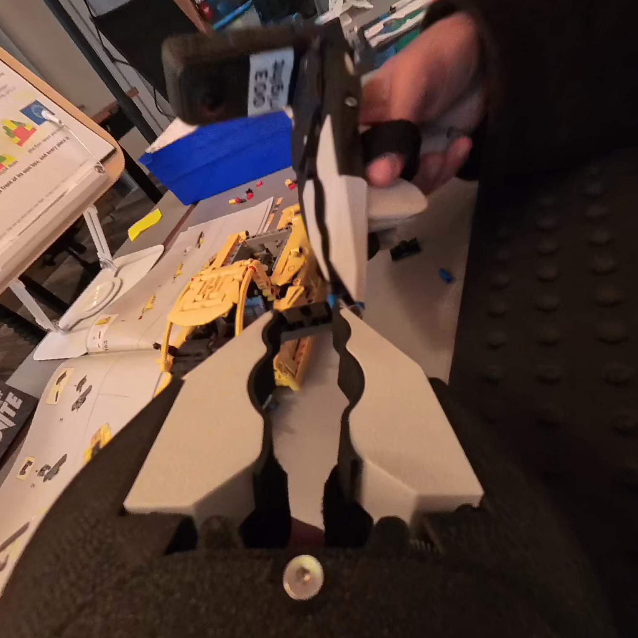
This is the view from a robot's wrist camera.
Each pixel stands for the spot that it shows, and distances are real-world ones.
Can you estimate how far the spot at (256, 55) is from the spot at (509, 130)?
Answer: It's about 159 mm.
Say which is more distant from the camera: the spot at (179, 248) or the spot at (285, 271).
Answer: The spot at (179, 248) is the more distant one.
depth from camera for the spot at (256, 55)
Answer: Close to 210 mm.
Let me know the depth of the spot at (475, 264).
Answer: That's 231 mm.
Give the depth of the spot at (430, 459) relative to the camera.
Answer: 70 mm or so.
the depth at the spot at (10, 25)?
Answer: I'd say 3311 mm.
